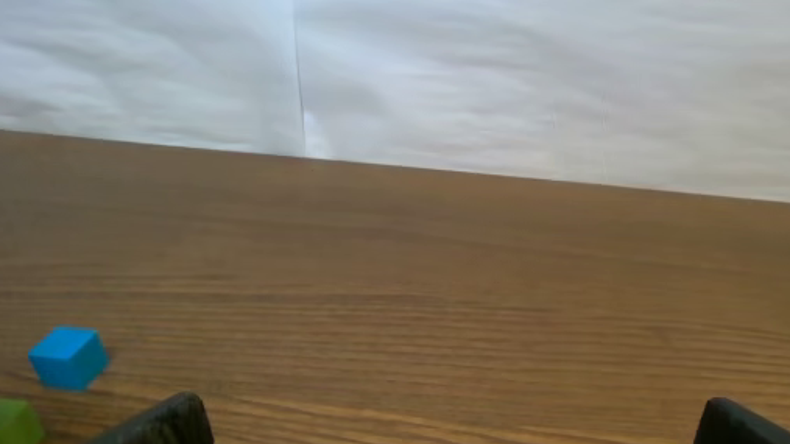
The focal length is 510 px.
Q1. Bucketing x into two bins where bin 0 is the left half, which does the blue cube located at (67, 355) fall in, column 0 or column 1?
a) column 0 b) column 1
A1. a)

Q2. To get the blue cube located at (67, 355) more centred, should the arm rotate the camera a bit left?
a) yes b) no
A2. a)

